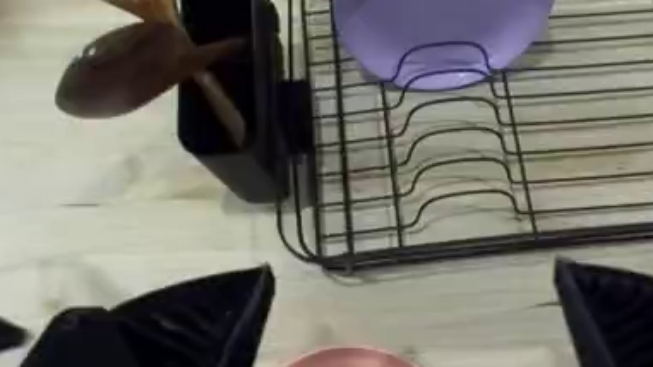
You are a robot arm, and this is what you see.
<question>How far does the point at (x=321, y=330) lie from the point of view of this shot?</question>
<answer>48.6 centimetres.</answer>
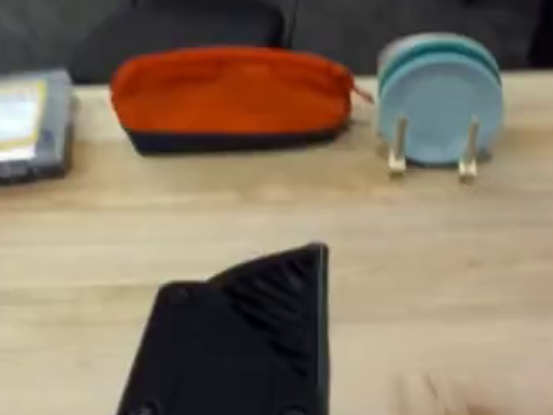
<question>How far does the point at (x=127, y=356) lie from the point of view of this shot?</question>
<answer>50.1 centimetres.</answer>
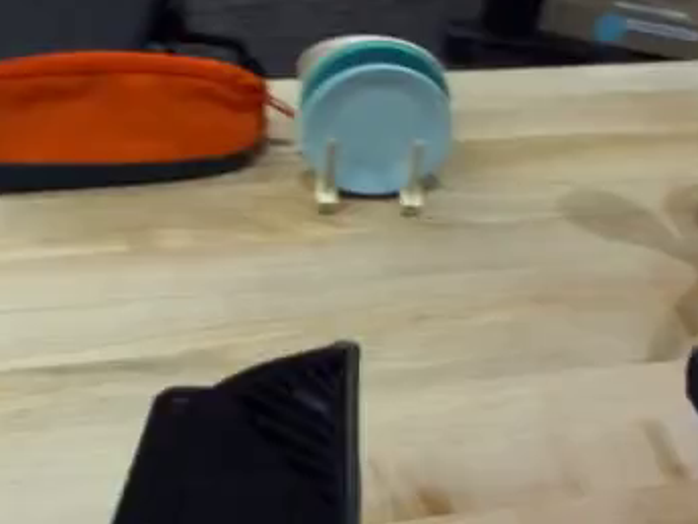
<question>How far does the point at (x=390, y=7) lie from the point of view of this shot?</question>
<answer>211.5 centimetres.</answer>
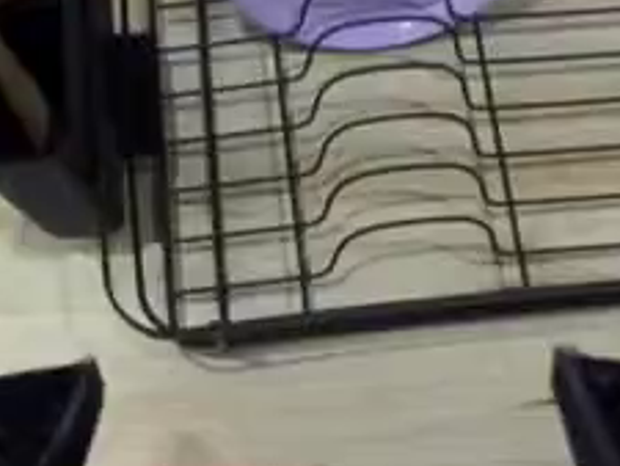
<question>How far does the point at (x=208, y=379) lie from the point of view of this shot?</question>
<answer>48.7 centimetres.</answer>
